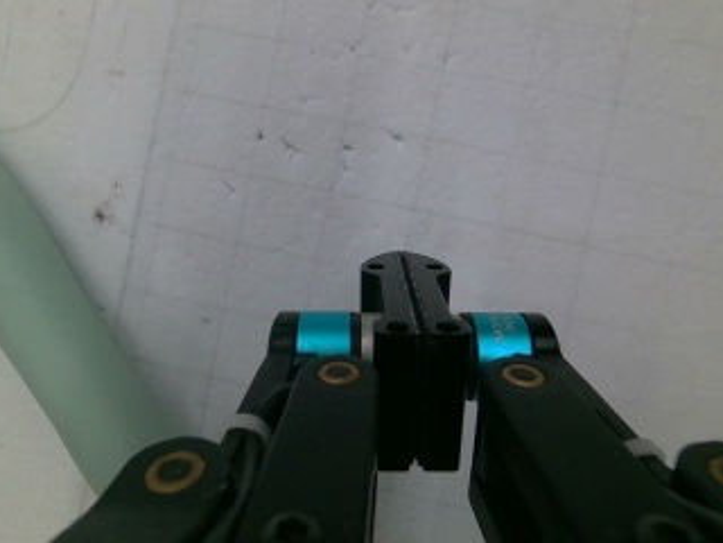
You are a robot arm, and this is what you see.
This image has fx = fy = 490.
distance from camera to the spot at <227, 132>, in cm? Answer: It's roughly 13.8 cm from the lens.
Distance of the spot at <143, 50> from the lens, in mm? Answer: About 139 mm from the camera.
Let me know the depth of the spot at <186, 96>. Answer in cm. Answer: I'd say 13.8 cm.
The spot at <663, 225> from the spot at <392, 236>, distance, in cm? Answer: Roughly 7.3 cm.
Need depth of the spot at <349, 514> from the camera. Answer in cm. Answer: Roughly 4.7 cm.
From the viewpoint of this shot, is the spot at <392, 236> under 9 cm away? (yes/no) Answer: No.
